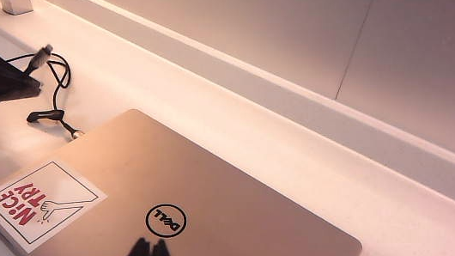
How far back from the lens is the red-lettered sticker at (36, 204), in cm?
That's 38.6 centimetres.
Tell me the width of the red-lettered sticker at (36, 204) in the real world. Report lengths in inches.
Close to 3.4 inches.
